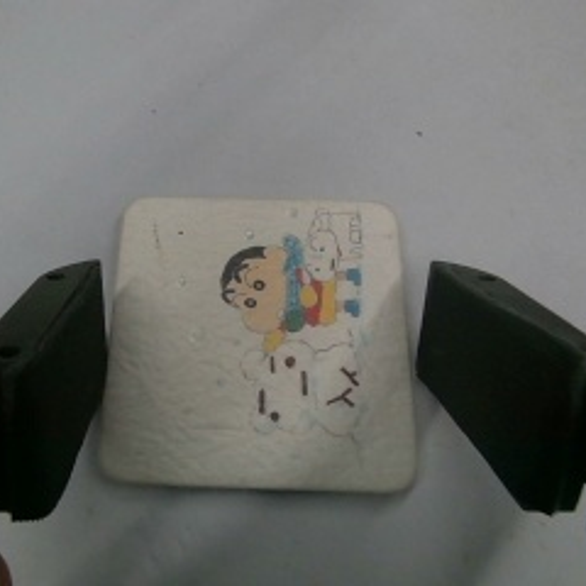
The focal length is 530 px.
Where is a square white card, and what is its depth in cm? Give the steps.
Location: (257, 389)
Edges: (257, 486), (261, 200)
Apparent size = √((261 − 257)² + (486 − 200)²) = 286 px
True size ≈ 5.8 cm
Distance from the camera = focal length × true size ÷ apparent size = 530 × 5.8 ÷ 286 = 10.7 cm
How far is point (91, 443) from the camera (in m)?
0.104
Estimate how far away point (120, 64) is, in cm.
13.2
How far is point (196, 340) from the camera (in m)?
0.106
